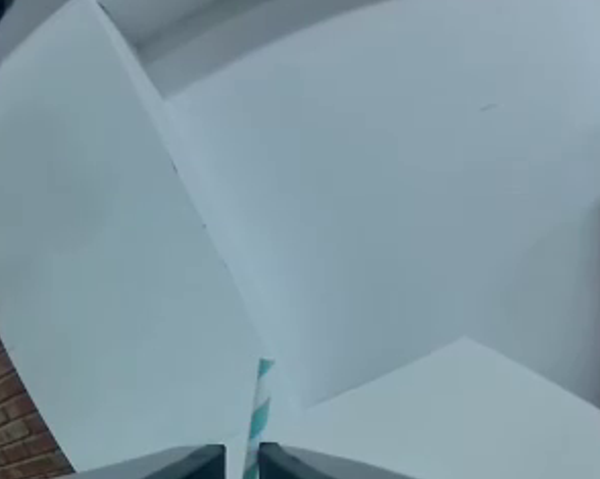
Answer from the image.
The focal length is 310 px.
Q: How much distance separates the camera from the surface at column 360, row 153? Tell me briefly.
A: I'd estimate 21.4 inches.
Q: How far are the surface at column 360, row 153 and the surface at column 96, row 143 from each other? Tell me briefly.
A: I get 16.3 inches.
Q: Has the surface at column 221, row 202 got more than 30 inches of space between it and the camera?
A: no
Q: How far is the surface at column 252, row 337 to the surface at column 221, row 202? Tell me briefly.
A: About 10.1 inches apart.
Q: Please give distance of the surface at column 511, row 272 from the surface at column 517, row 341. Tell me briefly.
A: Estimated: 5.6 inches.
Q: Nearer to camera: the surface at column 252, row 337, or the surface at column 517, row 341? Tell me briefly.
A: The surface at column 252, row 337, by the look of it.
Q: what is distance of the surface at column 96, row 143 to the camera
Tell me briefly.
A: The depth is 13.6 inches.
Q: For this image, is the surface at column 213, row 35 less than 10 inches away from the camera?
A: no
